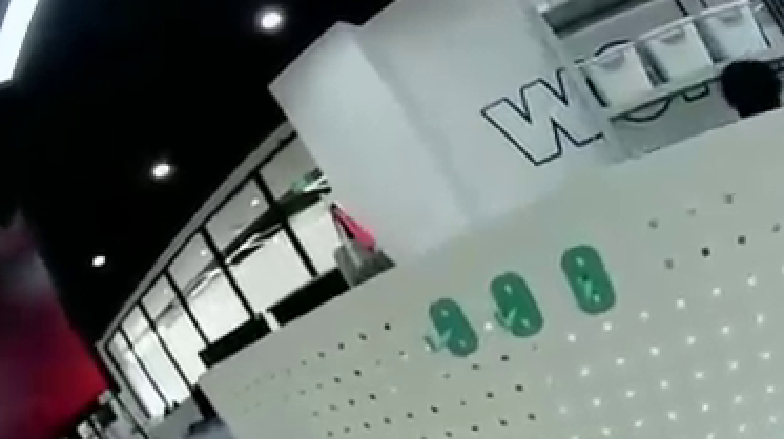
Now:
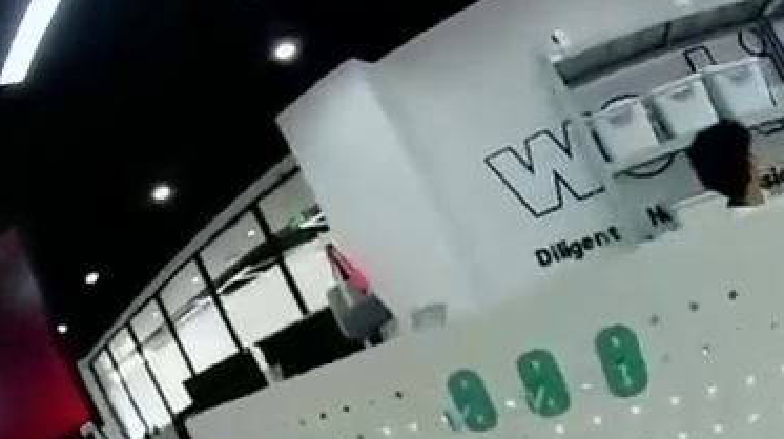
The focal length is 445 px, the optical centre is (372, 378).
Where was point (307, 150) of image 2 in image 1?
[303, 114]
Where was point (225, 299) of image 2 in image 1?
[234, 268]
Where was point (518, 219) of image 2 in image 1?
[518, 168]
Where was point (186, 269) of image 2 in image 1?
[192, 243]
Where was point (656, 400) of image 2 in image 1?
[626, 315]
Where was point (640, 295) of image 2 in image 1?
[600, 214]
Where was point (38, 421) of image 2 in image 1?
[58, 402]
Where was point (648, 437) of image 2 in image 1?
[622, 353]
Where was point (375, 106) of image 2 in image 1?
[367, 66]
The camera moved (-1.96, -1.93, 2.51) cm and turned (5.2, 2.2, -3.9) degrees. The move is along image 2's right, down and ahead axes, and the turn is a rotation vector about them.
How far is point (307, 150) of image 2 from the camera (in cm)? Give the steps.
In image 1: (303, 114)
Lens distortion: too large to triangulate
Depth by eye ≈ 261.9 cm
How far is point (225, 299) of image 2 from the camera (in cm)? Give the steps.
In image 1: (234, 268)
Lens distortion: too large to triangulate
Depth by eye ≈ 447.9 cm
